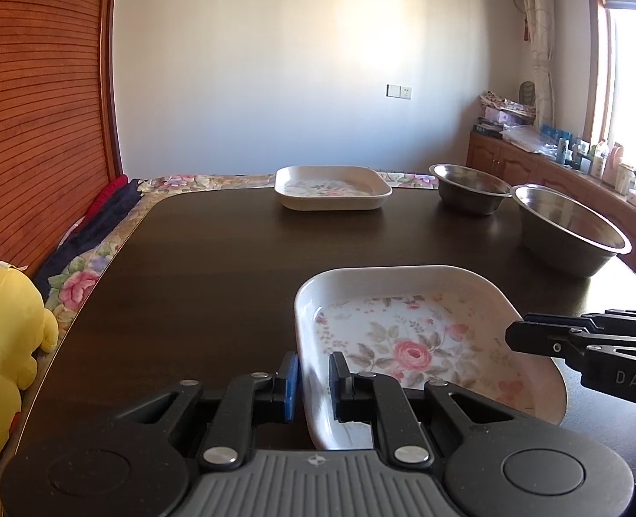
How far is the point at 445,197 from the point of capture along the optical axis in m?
0.420

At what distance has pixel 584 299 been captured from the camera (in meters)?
0.248

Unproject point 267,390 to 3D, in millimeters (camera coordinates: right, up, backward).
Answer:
(-16, -42, -97)

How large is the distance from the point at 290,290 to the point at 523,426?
0.202m

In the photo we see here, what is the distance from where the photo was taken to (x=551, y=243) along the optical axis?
0.912 feet

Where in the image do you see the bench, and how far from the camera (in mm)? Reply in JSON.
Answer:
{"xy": [211, 254], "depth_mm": 293}

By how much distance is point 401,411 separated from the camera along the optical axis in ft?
0.245

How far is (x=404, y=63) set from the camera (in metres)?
1.800

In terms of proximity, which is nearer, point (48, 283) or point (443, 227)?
point (443, 227)

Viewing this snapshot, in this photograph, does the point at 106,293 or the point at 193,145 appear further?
the point at 193,145

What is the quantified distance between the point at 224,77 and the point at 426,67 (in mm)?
1306

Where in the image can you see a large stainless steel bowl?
[571, 232]

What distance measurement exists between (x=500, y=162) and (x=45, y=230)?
7.379 ft

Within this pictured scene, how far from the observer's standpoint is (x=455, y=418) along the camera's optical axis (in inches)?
2.72

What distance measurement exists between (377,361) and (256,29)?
2105 mm

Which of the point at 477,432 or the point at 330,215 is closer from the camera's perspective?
the point at 477,432

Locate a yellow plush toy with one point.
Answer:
(2, 353)

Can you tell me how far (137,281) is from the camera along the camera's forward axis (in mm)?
254

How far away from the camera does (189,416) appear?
0.075 meters

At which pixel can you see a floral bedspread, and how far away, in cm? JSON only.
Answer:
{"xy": [81, 280], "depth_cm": 58.1}

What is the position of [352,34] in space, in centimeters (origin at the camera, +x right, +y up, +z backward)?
(21.1, 142.2, -168.8)

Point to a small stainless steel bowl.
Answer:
[469,188]
